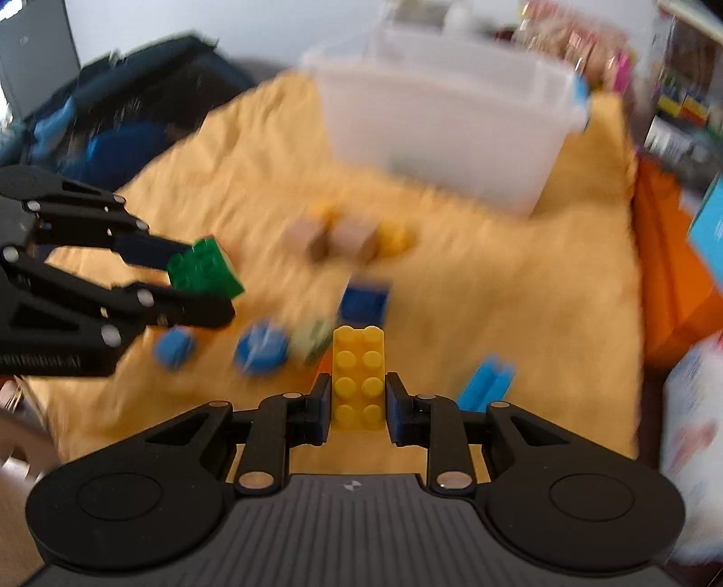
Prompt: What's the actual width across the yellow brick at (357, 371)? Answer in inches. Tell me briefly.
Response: Something like 0.8 inches.

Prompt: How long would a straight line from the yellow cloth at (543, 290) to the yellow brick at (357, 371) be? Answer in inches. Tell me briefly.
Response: 7.5 inches or so.

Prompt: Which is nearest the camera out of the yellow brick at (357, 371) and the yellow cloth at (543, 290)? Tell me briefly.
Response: Closer: the yellow brick

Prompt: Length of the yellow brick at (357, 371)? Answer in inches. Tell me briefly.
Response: close to 1.6 inches

